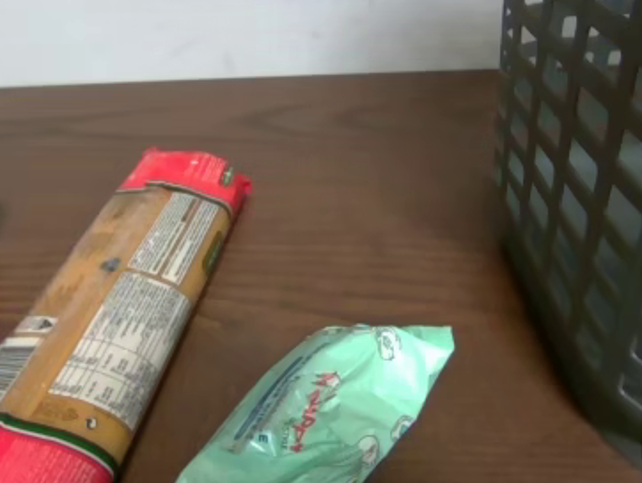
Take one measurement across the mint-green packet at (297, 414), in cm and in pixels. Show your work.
Real span ≈ 5.6 cm
Endpoints: (257, 381), (368, 473)
Span in pixels = √((368 − 257)² + (473 − 381)²) = 144 px
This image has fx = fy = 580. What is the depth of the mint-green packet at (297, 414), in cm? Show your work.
Depth = focal length × real span ÷ span in pixels = 580 × 5.6 ÷ 144 = 22.6 cm
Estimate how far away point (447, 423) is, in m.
0.271
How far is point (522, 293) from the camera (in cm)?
33.6
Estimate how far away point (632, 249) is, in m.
0.198
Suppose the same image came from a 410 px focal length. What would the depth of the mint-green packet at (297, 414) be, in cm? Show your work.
Depth = focal length × real span ÷ span in pixels = 410 × 5.6 ÷ 144 = 15.9 cm
